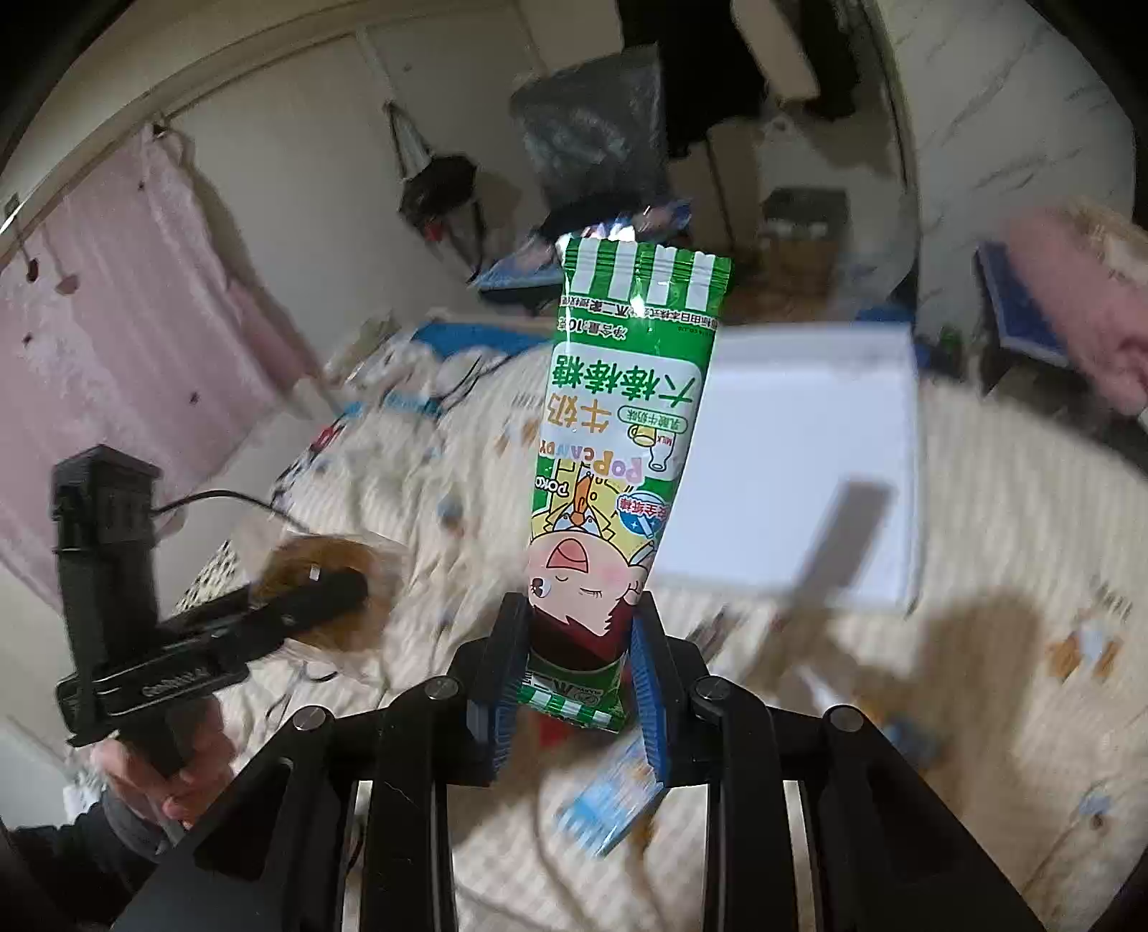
> Between the blue snack packet at pixel <609, 796> and the long green candy packet at pixel <620, 438>, what's the distance?
22.9 cm
> Which one is closer to the lens, the box at pixel <803, 459> or the long green candy packet at pixel <620, 438>, in this image?
The long green candy packet
> Edge to edge, how wide is the long green candy packet at pixel <620, 438>?
3.1 cm
> Tell me the distance between the camera and the blue snack packet at pixel <609, 796>.
21.6 cm
